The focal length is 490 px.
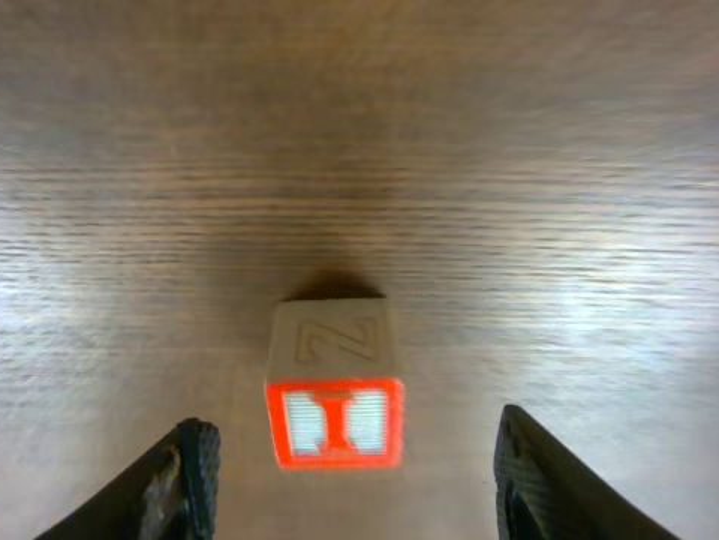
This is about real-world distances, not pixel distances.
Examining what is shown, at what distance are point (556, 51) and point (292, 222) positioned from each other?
6.8 cm

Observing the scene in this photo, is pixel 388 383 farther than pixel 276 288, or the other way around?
pixel 276 288

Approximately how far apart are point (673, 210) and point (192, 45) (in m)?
0.117

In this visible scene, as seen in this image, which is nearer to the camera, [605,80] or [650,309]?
[605,80]

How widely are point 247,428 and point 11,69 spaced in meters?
0.117

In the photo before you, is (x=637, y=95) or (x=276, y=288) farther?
(x=276, y=288)

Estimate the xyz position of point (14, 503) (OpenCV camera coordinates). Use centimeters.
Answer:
(-13.1, 8.8, 17.7)

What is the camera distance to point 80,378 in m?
0.144

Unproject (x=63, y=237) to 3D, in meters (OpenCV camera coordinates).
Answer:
(-0.075, -0.008, 0.119)

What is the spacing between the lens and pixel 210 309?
0.132 m

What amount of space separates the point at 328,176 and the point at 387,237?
0.022 m

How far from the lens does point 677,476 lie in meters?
0.176

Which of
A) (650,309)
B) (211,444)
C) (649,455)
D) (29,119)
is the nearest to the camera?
(211,444)

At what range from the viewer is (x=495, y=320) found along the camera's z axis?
137mm

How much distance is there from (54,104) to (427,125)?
0.082 m

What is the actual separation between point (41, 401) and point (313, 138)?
12.2 cm

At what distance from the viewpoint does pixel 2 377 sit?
0.143 meters

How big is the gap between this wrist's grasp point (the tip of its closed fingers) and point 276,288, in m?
0.048

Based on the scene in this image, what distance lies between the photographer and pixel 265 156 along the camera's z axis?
0.110 meters

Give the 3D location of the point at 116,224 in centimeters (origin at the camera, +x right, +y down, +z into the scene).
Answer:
(-6.1, -1.1, 11.8)

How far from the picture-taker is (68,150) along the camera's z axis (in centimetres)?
10.8

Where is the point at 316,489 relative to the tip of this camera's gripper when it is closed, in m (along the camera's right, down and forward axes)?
(-0.011, 0.046, 0.081)

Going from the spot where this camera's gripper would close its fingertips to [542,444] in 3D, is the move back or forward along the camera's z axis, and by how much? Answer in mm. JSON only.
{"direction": "back", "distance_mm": 19}

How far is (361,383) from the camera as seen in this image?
0.350 feet

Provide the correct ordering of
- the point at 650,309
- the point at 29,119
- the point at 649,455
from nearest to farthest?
the point at 29,119 → the point at 650,309 → the point at 649,455

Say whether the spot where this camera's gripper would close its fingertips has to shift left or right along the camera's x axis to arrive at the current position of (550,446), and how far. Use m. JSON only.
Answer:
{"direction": "right", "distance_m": 0.034}

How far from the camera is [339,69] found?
0.101 m
